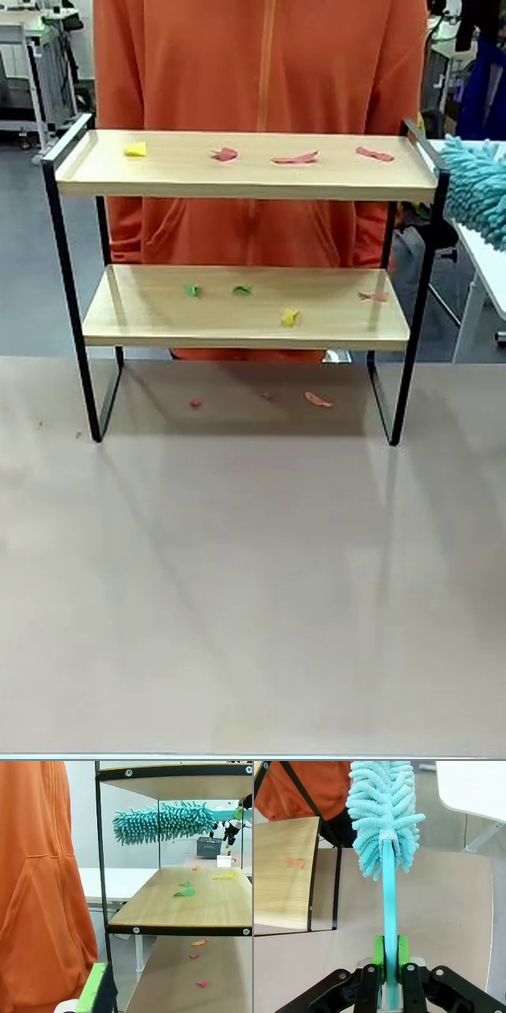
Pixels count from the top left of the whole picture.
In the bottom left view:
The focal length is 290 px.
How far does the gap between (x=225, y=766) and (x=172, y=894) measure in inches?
8.94

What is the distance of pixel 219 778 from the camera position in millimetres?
291

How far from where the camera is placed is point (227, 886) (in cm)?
47.9

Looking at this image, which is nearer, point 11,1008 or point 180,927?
point 180,927

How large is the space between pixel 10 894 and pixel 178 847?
3.261m

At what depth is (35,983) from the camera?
48.1 centimetres

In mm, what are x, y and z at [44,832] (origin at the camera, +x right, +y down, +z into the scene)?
(-148, -96, 506)

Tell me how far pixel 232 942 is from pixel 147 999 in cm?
27.9

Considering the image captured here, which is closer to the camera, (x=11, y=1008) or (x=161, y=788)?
(x=161, y=788)

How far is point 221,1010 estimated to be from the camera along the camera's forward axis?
0.396m

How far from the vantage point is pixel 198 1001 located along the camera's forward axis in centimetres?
42.9

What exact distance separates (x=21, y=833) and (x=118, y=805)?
3.040 metres

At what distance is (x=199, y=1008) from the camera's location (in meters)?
0.410

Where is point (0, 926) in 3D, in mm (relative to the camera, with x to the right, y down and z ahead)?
(-202, 62, 437)

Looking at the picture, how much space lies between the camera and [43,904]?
1.593ft

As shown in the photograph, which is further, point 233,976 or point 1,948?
point 233,976

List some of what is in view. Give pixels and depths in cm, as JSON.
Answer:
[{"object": "shelf", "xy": [194, 907], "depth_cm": 37.6}]

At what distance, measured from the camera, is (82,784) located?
2353 millimetres
